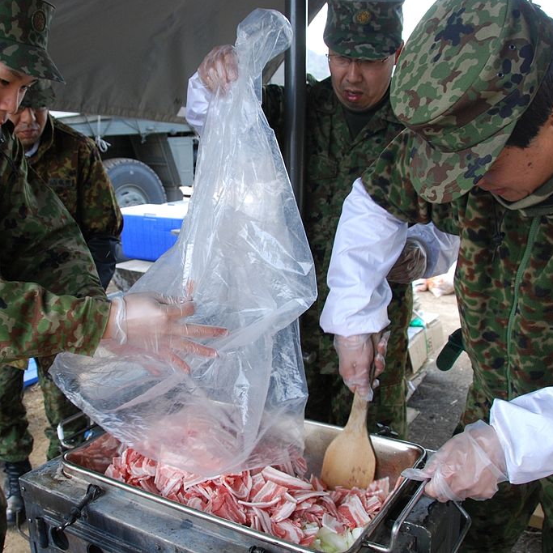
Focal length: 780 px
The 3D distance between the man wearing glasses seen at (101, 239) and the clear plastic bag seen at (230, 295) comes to 3.6 ft.
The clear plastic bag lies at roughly 4.6 ft from the camera.
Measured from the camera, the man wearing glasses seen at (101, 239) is 8.0 ft away.
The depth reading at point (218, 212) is 4.7 ft.
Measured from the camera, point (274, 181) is 4.7 ft away.
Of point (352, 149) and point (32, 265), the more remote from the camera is point (352, 149).
